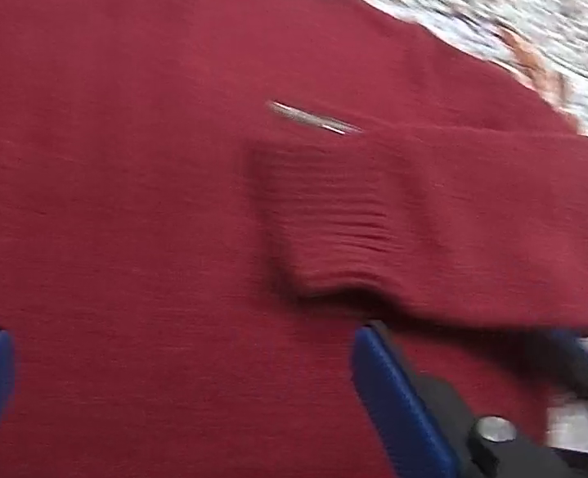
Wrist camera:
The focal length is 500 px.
Prompt: Please report the distance between the lens and the spot at x=259, y=79. Roughly is fine.
Response: approximately 24 cm

Prompt: Please report the distance between the lens and the spot at x=78, y=150. Roughly is fine.
Response: approximately 18 cm

Prompt: Please report the distance between the lens and the spot at x=223, y=53. Roughly is fine.
Response: approximately 23 cm

Prompt: Please report the distance between the lens and the spot at x=575, y=196. Roughly is fine.
Response: approximately 32 cm

Prompt: Please report the distance between the lens and the spot at x=19, y=198. Roughly is fine.
Response: approximately 16 cm

